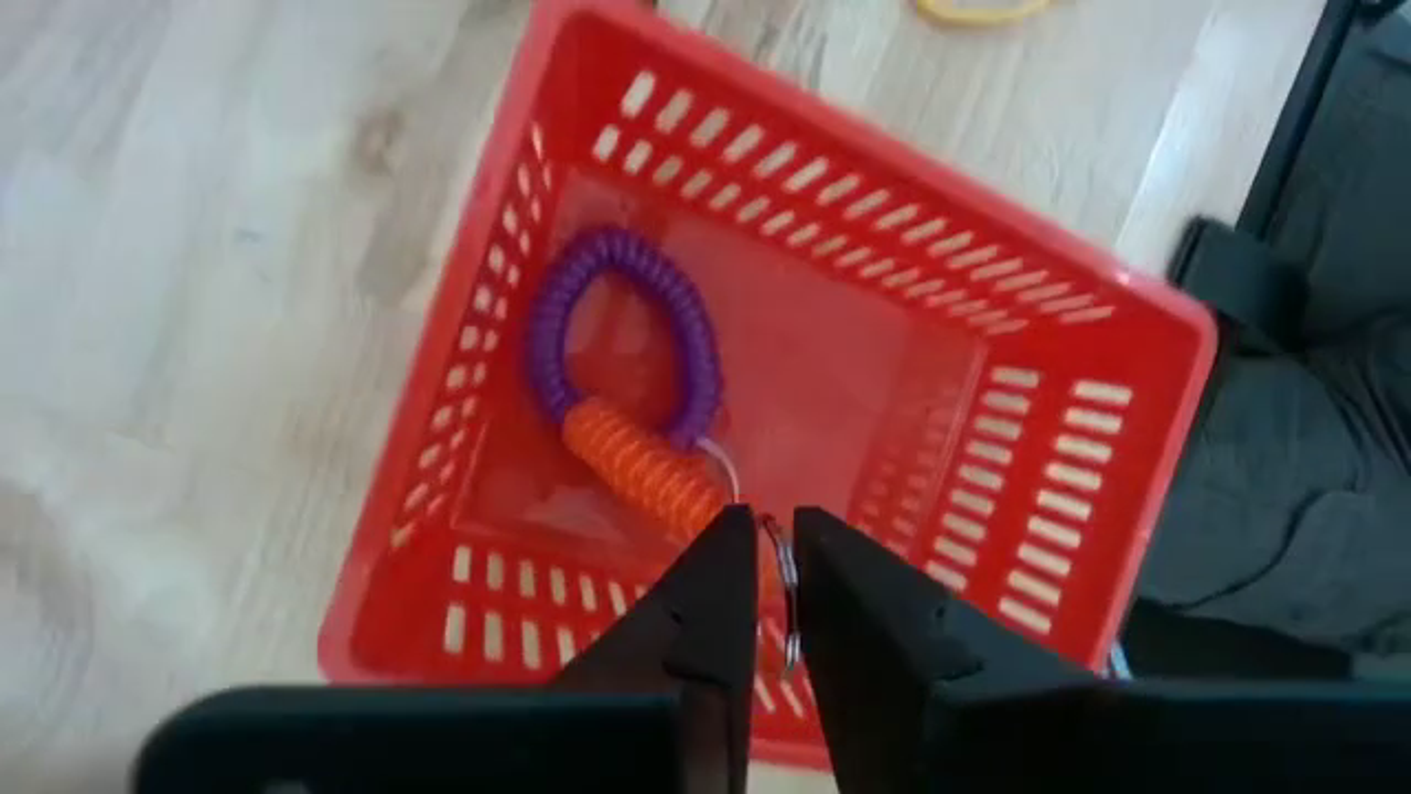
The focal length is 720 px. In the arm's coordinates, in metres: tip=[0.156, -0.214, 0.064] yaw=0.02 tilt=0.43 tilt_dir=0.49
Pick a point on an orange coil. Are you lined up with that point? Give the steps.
Orange coil: pixel (644, 470)
Going straight down, the gripper lands at: (688, 470)
Gap right in the picture ~ -0.008 m
Gap up in the picture ~ 0.000 m
Picture right, in the arm's axes = (cos(yaw), sin(yaw)) = (cos(0.02), sin(0.02)) = (1.000, 0.020)
Picture up, in the arm's axes = (-sin(yaw), cos(yaw)) = (-0.020, 1.000)
Move = gap right * picture right + gap up * picture up = -0.008 * (1.000, 0.020) + 0.000 * (-0.020, 1.000) = (-0.008, 0.000) m
New position = tip + move = (0.156, -0.214) + (-0.008, 0.000) = (0.148, -0.214) m
Distance to move = sqrt((-0.008)**2 + 0.000**2) = 0.008 m
Lined up (within 0.02 m)? 0.008 < 0.02, so yes
